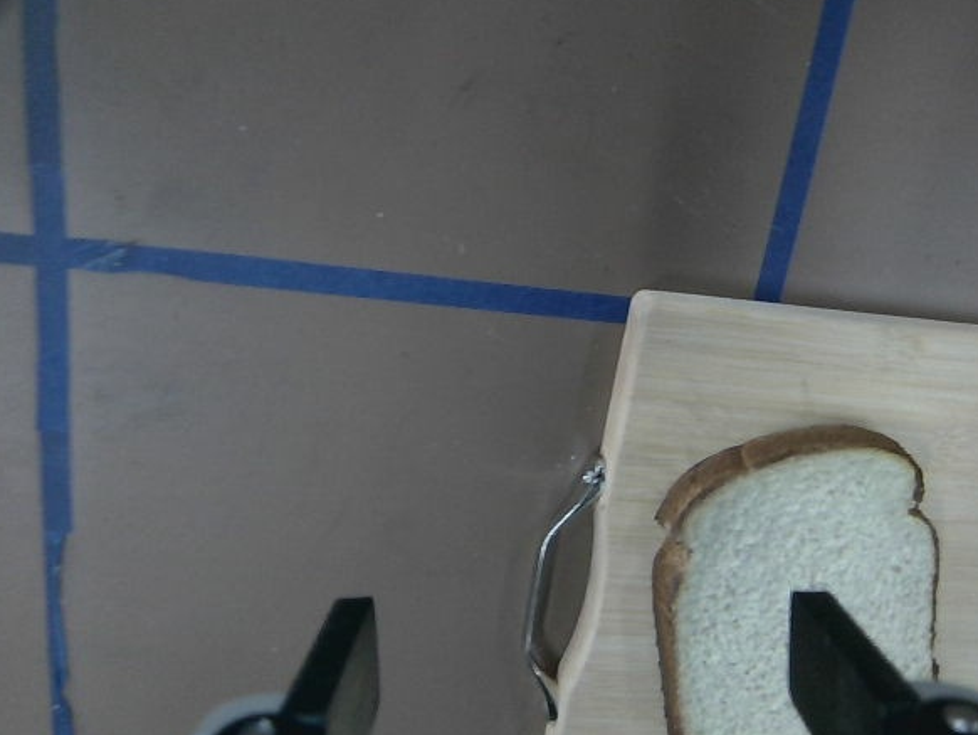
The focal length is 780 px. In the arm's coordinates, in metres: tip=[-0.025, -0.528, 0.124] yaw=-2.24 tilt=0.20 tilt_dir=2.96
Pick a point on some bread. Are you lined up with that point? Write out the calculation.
Bread: at (795, 510)
Spot straight below the gripper: (521, 411)
Gap right in the image: about 0.094 m
Gap up in the image: about -0.034 m
Image right, in the arm's axes = (cos(yaw), sin(yaw)) = (cos(-2.24), sin(-2.24)) = (-0.620, -0.784)
Image up, in the arm's axes = (-sin(yaw), cos(yaw)) = (0.784, -0.620)
Move = gap right * image right + gap up * image up = 0.094 * (-0.620, -0.784) + (-0.034) * (0.784, -0.620) = (-0.085, -0.053) m
Goal = tip + move = (-0.025, -0.528) + (-0.085, -0.053) = (-0.110, -0.581) m
Length of the move = sqrt((-0.085)^2 + (-0.053)^2) = 0.100 m
Lined up (within 0.02 m)? 0.100 >= 0.02, so no
